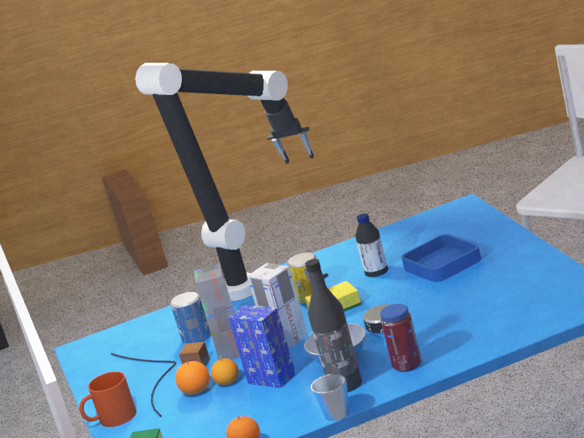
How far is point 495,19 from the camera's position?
632.9 cm

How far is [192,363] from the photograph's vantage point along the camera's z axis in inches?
130.43

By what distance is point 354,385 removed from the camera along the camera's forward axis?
3.161 meters

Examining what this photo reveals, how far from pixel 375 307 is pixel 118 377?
614 millimetres

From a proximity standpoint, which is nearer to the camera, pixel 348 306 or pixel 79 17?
pixel 348 306

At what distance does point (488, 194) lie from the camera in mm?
6000

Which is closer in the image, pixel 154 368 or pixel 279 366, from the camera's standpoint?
pixel 279 366

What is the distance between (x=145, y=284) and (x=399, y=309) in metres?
3.003

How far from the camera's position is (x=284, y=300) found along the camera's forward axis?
3.388 meters

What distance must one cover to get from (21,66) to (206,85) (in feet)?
9.224

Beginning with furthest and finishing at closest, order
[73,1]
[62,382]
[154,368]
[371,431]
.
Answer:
[73,1]
[62,382]
[371,431]
[154,368]

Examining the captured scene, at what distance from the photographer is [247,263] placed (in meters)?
5.970

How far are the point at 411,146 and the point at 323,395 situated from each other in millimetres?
3567

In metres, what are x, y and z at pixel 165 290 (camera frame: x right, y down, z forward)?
(-0.511, 0.290, 5.921)

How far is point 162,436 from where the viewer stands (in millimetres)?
3179

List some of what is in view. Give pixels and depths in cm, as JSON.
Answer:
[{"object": "mug", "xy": [109, 400], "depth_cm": 325.7}]

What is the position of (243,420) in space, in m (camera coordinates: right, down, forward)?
(-0.100, 0.416, 3.029)

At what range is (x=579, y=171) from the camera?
4800 mm
